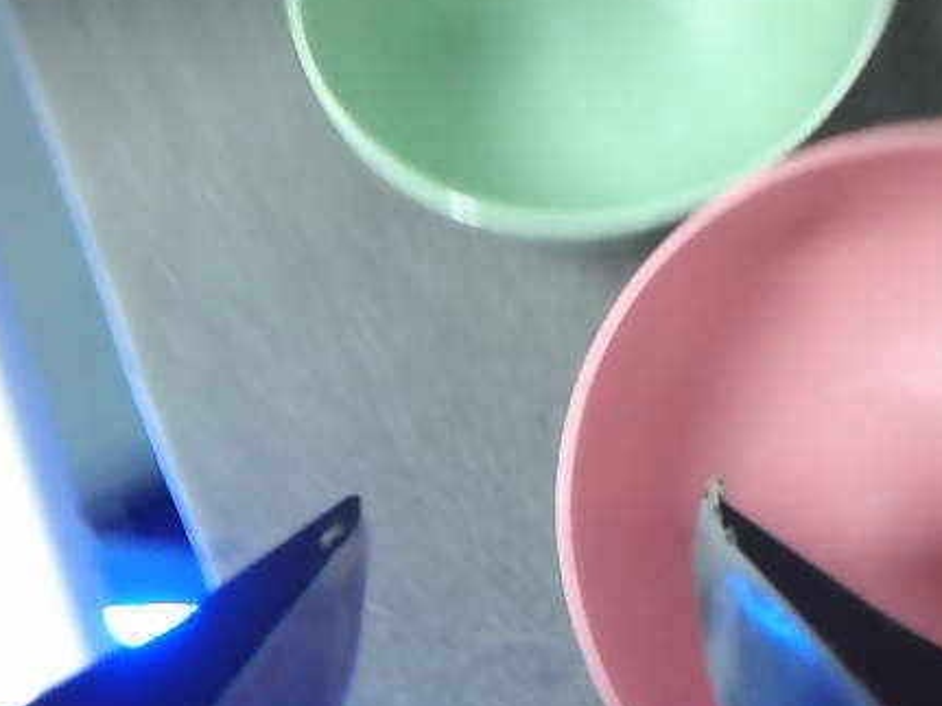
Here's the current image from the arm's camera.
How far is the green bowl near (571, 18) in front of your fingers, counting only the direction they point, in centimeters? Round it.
Roughly 19cm.
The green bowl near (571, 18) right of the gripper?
Yes.
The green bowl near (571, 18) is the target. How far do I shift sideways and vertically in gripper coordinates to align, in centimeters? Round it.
Right: 1cm, up: 5cm.
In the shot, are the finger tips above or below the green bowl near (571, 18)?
Below.
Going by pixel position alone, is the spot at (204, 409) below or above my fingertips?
Above.
